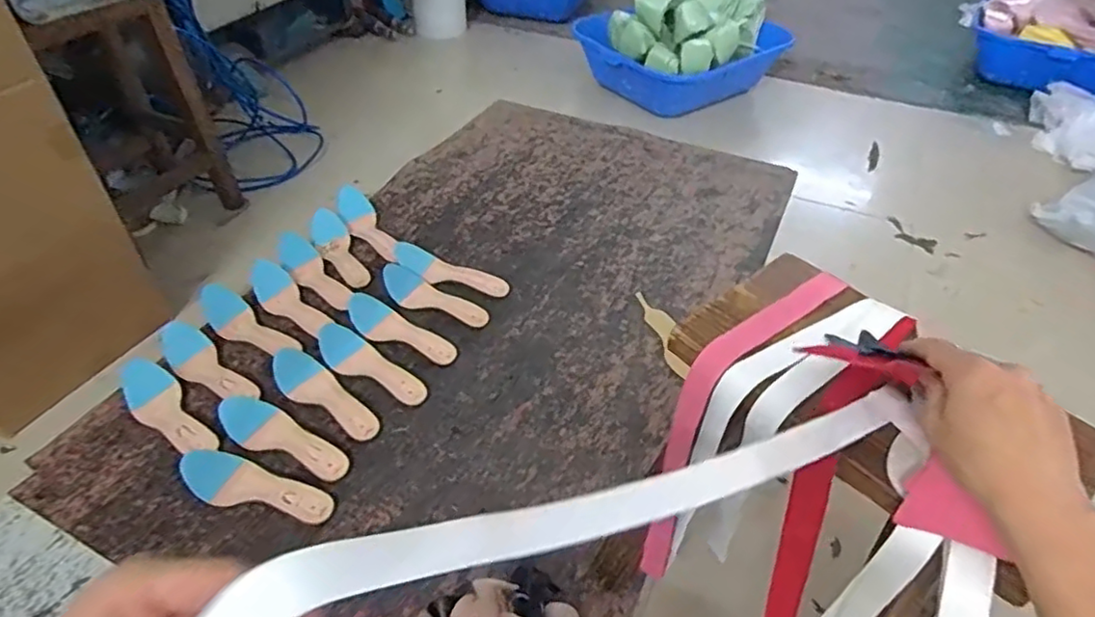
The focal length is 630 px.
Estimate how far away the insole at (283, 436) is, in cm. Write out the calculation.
Edges: (217, 410), (350, 464)
Real size: about 22.6 cm
Size in pixels = sqrt((350 - 217)^2 + (464 - 410)^2) = 144 px
Distance = focal length * real size / size in pixels = 630 * 22.6 / 144 = 98.9 cm
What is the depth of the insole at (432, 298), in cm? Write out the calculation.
Edges: (382, 272), (485, 325)
Real size: about 22.4 cm
Size in pixels = sqrt((485 - 382)^2 + (325 - 272)^2) = 116 px
Distance = focal length * real size / size in pixels = 630 * 22.4 / 116 = 121.7 cm
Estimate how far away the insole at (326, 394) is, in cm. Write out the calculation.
Edges: (273, 354), (373, 437)
Real size: about 21.4 cm
Size in pixels = sqrt((373 - 273)^2 + (437 - 354)^2) = 130 px
Distance = focal length * real size / size in pixels = 630 * 21.4 / 130 = 103.7 cm
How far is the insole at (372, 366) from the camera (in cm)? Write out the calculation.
Edges: (317, 333), (419, 405)
Real size: about 21.4 cm
Size in pixels = sqrt((419 - 317)^2 + (405 - 333)^2) = 125 px
Distance = focal length * real size / size in pixels = 630 * 21.4 / 125 = 107.9 cm
